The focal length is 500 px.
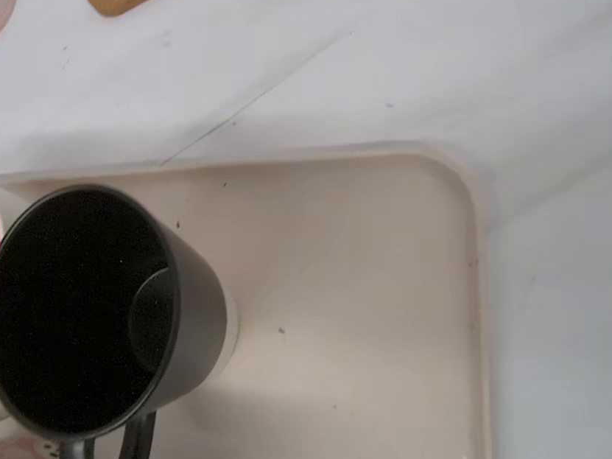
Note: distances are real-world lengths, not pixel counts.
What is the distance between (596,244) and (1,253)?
0.836 feet

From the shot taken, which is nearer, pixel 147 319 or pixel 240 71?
pixel 147 319

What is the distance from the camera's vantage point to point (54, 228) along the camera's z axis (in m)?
0.190

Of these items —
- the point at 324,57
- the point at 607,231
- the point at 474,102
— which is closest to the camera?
the point at 607,231

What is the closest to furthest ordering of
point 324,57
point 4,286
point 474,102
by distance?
point 4,286 < point 474,102 < point 324,57

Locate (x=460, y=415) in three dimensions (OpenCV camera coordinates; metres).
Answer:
(0.066, 0.078, 0.235)

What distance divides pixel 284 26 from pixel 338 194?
0.339ft

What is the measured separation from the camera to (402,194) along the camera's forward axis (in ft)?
0.850

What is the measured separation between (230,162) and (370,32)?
0.101m

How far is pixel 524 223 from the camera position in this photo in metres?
0.252

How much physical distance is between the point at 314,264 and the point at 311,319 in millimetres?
27

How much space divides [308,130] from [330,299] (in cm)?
8.9

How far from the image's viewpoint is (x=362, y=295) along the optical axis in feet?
0.831

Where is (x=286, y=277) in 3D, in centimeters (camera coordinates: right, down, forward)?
(-1.3, 2.4, 26.2)

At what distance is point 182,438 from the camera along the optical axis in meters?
0.253

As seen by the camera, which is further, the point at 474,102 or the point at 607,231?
the point at 474,102

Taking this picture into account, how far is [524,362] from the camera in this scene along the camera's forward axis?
239mm

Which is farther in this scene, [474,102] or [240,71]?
[240,71]

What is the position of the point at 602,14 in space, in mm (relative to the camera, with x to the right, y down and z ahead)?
(135, -93, 268)

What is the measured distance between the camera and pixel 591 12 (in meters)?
0.269

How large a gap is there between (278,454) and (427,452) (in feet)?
0.228

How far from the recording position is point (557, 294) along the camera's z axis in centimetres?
24.3

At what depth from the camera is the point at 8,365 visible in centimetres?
17.7
